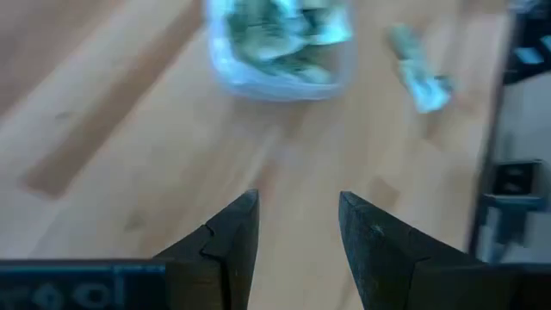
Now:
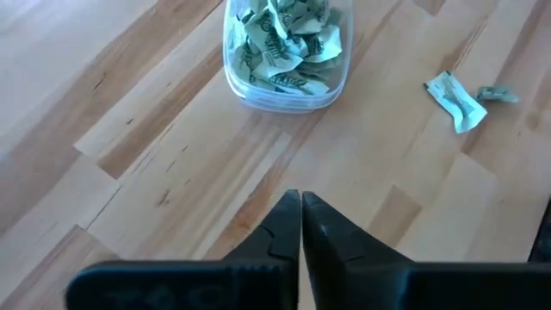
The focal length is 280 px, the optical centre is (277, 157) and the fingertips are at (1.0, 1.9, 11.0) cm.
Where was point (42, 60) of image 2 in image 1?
out of view
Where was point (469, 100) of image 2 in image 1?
[432, 83]
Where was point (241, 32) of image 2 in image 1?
[232, 0]
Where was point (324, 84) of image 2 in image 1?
[321, 70]
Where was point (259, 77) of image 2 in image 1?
[247, 57]
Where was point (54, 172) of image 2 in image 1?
out of view
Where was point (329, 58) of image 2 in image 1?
[333, 41]
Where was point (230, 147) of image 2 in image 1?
[215, 143]
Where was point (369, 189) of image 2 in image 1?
[358, 180]
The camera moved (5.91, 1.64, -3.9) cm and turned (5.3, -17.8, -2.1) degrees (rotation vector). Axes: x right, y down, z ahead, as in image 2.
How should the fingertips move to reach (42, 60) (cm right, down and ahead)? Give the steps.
In image 1: out of view, so can't triangulate
Estimated depth ≈ 22.6 cm
Right of the camera ≈ -19.2 cm
Down from the camera ≈ -7.9 cm
Offset = (right, down, depth) − fingertips = (-19.2, -7.9, 22.6) − (1.0, 1.9, 11.0) = (-20.2, -9.8, 11.6) cm
If I closed now, would that point be between the fingertips? no
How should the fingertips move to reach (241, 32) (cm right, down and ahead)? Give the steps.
In image 1: (232, 0)
Lens distortion: small
Without the rotation = (232, 0) rotated by (-5.3, 17.8, 2.1) degrees = (325, 32)
Shift in x = 325 − 241 = 84 px
Pixels from centre = 325 − 277 = 48 px
Depth = (focal length × move right − pixels from centre × move ahead) / shift = (280 × 5.91 − 48 × (-3.9)) / 84 = (1654.8 − (-187.2)) / 84 = 1842 / 84 = 21.9 cm
Right of the camera = (x − centre x) × depth / focal length = (241 − 277) × 21.9 / 280 = -2.8 cm
Down from the camera = (y − centre y) × depth / focal length = (32 − 157) × 21.9 / 280 = -9.8 cm
Offset = (right, down, depth) − fingertips = (-2.8, -9.8, 21.9) − (1.0, 1.9, 11.0) = (-3.8, -11.7, 10.9) cm
If I closed now, would that point be between the fingertips? no
